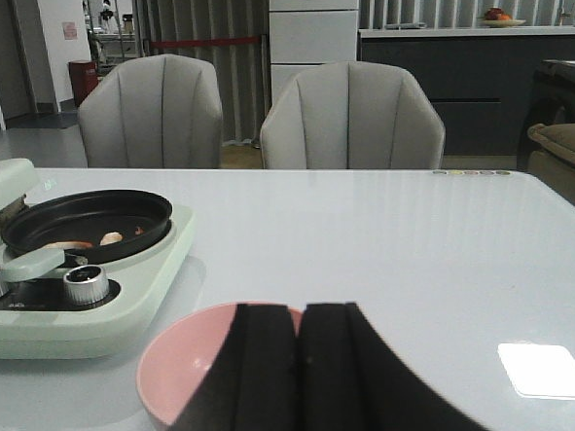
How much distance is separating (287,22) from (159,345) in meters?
3.18

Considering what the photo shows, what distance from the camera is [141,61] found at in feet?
5.42

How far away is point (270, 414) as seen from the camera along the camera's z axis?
0.247 ft

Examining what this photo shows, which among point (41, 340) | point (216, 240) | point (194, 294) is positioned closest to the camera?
point (41, 340)

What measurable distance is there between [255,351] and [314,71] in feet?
4.34

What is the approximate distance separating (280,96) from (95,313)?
101.6 centimetres

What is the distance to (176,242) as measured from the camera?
1.659ft

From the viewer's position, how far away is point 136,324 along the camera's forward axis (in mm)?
396

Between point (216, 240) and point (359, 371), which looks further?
point (216, 240)

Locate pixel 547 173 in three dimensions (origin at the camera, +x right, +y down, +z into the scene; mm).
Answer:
(845, -136, 1569)

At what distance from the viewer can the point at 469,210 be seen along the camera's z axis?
0.73 meters

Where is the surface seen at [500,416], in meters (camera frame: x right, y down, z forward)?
(0.158, 0.149, 0.359)

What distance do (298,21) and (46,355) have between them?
10.339 feet

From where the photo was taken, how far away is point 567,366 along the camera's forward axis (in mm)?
409

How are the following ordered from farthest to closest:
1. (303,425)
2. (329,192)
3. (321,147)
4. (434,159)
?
(321,147) > (434,159) > (329,192) > (303,425)

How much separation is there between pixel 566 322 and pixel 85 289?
44.2cm

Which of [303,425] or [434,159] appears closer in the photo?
[303,425]

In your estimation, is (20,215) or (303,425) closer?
(303,425)

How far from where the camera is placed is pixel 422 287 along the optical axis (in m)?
0.53

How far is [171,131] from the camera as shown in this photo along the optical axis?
5.452ft

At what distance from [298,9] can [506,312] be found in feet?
10.01

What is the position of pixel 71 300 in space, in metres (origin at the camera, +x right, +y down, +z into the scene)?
(-0.175, 0.069, 0.393)

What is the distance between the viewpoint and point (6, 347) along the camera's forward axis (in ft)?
1.25
